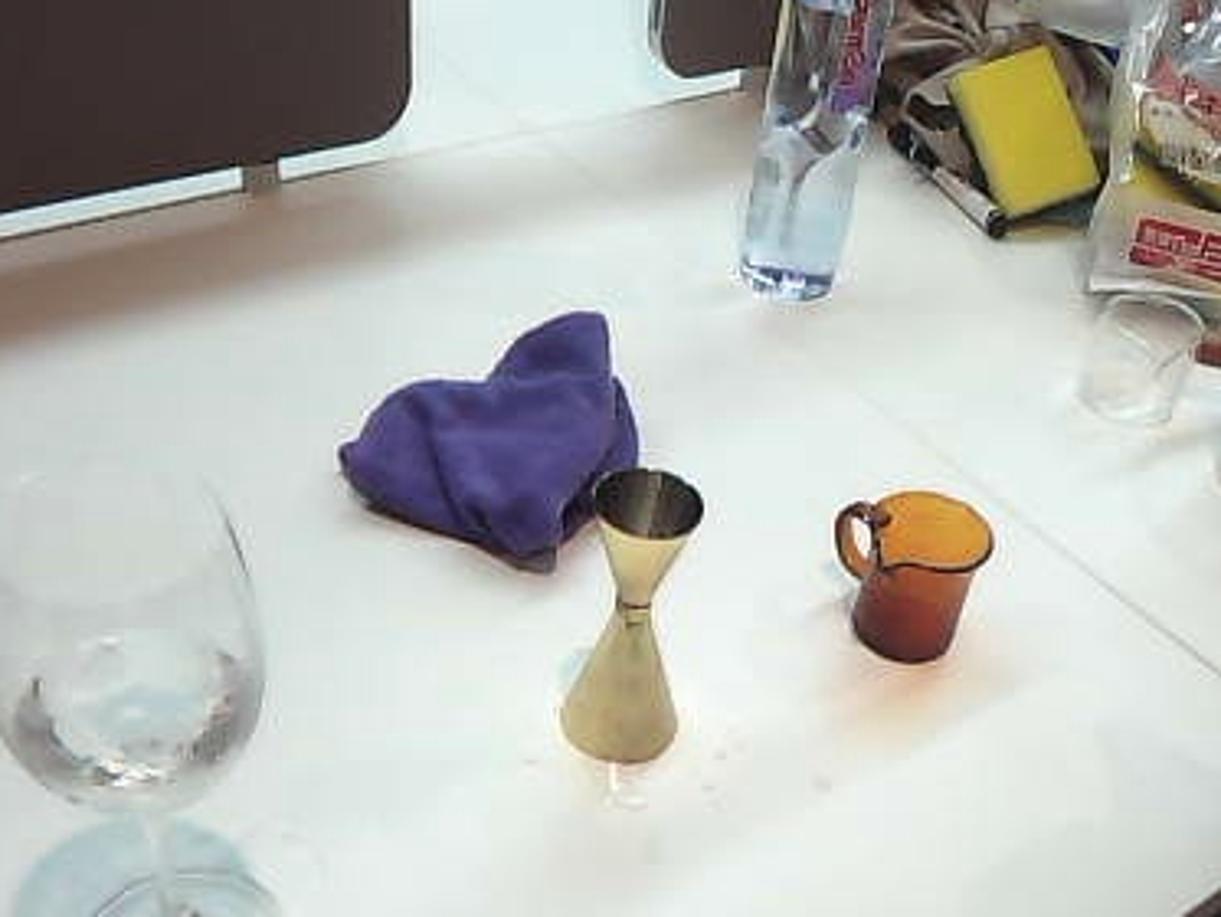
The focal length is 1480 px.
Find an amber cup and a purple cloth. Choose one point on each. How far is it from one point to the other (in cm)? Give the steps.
Amber cup: pixel (921, 555), depth ≈ 68.8 cm
Purple cloth: pixel (492, 460), depth ≈ 72.6 cm
Offset in the image plane ≈ 21.1 cm
Depth offset = 72.6 − 68.8 = 3.8 cm
Total distance = √(offset in the image plane² + depth offset²) = √(21.1² + 3.8²) = 21.4 cm
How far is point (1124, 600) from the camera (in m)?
0.768
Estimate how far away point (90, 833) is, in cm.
58.1
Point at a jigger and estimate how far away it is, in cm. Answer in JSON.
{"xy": [617, 712], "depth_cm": 62.5}
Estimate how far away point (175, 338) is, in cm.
82.0
